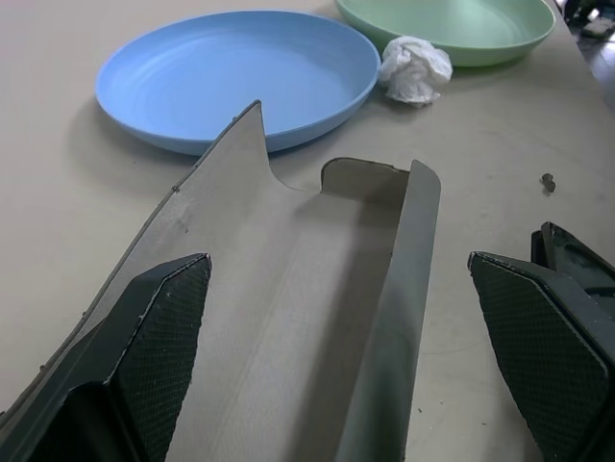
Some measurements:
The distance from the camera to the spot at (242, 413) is 13.2 centimeters.
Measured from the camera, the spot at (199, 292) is 9.4 centimeters away.
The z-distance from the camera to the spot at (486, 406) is 13.5 centimeters.
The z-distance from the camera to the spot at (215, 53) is 32.3 centimeters.
